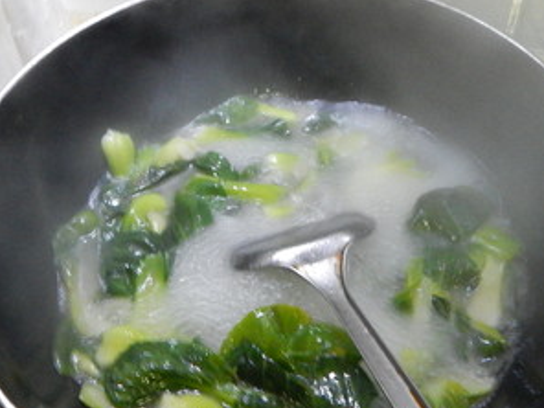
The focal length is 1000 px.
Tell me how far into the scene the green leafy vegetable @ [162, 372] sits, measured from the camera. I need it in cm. Around 47.9 centimetres
